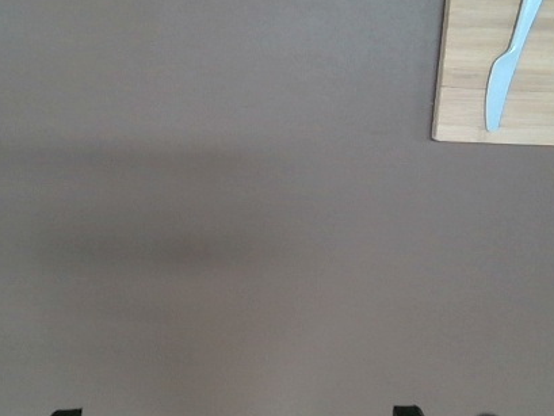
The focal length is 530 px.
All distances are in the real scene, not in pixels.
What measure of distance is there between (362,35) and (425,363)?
385mm

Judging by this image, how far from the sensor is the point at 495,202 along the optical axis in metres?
0.579

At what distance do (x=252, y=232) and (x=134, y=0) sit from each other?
27.0cm

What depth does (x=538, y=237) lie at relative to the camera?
58.7 cm

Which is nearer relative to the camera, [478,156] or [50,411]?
[478,156]

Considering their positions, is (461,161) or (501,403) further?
(501,403)

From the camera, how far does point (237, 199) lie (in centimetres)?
58.1

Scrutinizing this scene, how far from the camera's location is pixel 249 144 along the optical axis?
1.859 feet

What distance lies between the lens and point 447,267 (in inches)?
23.50

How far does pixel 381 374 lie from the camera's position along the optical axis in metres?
0.630

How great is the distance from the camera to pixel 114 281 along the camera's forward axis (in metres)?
0.605

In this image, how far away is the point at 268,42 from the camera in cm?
54.2

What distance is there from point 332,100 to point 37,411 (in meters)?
0.524

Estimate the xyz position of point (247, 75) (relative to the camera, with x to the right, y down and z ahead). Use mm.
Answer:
(-31, -138, 550)

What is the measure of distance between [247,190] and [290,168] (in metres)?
0.053

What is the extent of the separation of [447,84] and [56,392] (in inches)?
22.92

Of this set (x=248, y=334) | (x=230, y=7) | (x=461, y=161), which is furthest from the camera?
(x=248, y=334)

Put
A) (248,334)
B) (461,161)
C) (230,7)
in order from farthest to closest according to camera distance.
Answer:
(248,334) → (461,161) → (230,7)

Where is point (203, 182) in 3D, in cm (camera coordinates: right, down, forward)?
(-8.0, -2.8, 57.7)

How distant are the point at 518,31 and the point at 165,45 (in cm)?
35.5

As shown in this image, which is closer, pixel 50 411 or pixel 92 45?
pixel 92 45

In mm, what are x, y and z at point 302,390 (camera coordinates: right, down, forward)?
(31, 225, 637)

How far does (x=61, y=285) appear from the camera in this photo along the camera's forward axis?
607mm
